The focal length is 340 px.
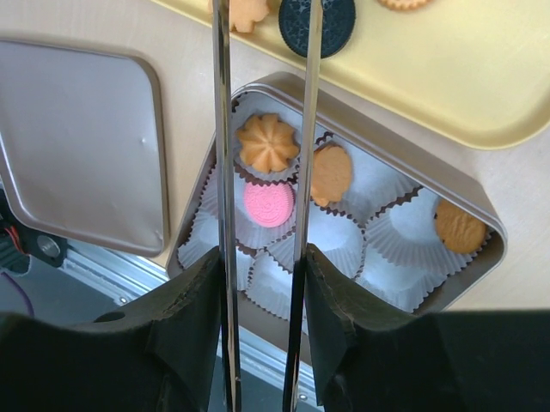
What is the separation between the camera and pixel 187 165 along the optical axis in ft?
0.966

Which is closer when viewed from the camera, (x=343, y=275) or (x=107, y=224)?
(x=343, y=275)

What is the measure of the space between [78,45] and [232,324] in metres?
0.265

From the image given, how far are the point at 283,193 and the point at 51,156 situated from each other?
242 millimetres

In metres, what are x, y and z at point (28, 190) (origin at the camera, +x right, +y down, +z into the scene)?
(-0.268, -0.019, 0.363)

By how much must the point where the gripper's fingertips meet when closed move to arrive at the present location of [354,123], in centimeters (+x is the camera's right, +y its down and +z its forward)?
(5.4, -7.3, 6.3)

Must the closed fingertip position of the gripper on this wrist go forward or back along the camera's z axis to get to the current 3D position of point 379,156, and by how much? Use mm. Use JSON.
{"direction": "forward", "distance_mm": 34}

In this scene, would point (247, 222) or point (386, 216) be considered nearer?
point (386, 216)

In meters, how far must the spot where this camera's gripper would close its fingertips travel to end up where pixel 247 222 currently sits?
0.135

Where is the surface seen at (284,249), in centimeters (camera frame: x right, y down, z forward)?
(0.7, 3.3, 27.4)

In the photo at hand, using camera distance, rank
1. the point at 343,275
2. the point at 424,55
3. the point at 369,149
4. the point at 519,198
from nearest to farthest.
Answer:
1. the point at 343,275
2. the point at 369,149
3. the point at 424,55
4. the point at 519,198

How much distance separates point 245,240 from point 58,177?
0.211 m

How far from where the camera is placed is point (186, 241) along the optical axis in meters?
0.287

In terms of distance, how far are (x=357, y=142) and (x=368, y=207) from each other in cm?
7.5

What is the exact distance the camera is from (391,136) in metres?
0.228

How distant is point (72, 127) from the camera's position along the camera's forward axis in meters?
0.308

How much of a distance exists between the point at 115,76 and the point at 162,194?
4.09 inches

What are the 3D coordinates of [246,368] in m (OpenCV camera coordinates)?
(-0.036, 0.192, 0.404)

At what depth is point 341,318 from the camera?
0.230 ft

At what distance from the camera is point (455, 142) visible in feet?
0.730

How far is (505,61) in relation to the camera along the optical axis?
0.195 m

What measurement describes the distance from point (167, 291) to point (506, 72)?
22.1 centimetres

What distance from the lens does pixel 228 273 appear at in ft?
0.437

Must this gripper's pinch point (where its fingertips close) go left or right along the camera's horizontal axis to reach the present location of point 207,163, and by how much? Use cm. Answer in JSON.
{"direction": "left", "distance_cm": 4.3}

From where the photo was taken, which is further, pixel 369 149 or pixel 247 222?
pixel 247 222

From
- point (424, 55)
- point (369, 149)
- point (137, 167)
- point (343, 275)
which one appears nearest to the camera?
point (343, 275)

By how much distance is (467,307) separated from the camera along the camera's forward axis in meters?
0.278
